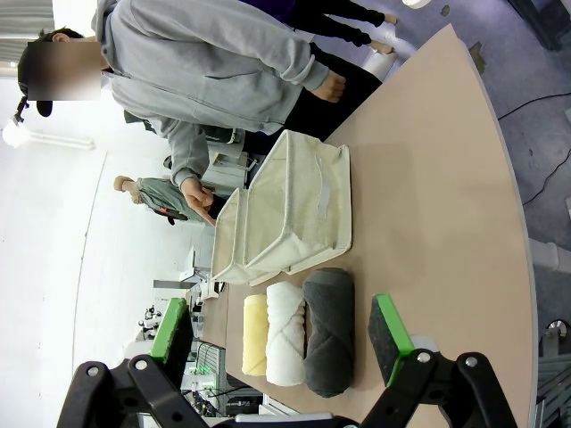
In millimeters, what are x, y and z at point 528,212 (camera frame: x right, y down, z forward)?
(914, -29, 987)

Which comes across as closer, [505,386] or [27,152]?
[505,386]

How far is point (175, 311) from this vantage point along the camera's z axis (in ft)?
0.411

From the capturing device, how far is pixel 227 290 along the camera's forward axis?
214.0 centimetres

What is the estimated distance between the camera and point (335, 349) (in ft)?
1.536

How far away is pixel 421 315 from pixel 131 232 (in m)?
5.844

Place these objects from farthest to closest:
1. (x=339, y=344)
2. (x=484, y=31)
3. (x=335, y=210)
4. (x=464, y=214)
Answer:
(x=484, y=31) > (x=335, y=210) > (x=339, y=344) > (x=464, y=214)

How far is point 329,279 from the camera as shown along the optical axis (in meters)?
0.515

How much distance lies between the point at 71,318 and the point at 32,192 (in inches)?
97.88

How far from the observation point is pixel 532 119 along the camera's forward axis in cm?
98.8

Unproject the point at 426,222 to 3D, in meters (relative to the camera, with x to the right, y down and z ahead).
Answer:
(0.188, 0.003, 0.407)

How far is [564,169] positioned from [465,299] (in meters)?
0.993

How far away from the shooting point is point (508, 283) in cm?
27.6

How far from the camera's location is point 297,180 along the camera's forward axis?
55.1 centimetres

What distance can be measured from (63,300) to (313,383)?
5.207 meters

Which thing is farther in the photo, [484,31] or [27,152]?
[27,152]

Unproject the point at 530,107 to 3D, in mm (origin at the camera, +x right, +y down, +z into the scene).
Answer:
(986, -457, 992)

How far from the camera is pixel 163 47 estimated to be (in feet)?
1.949

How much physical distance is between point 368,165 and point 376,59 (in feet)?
5.537

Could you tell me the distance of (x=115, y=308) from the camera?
14.984 feet

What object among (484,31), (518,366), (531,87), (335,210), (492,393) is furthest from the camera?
(484,31)

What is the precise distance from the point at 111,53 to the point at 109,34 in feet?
0.164

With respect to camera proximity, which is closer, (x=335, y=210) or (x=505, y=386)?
(x=505, y=386)
